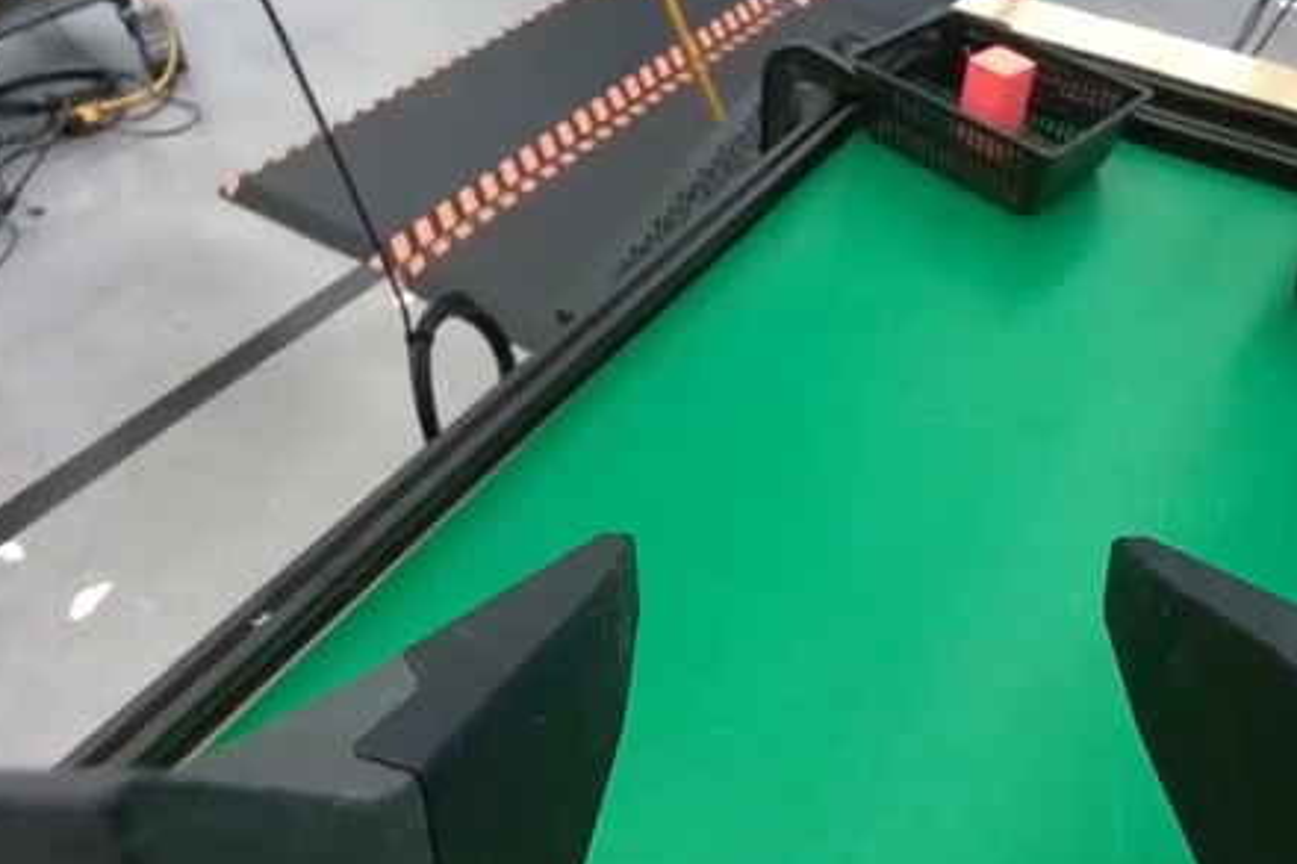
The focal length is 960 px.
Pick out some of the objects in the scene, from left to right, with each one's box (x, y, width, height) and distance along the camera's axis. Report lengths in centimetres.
black plastic basket: [855, 12, 295, 203], 63.9 cm
red block: [961, 47, 74, 89], 55.5 cm

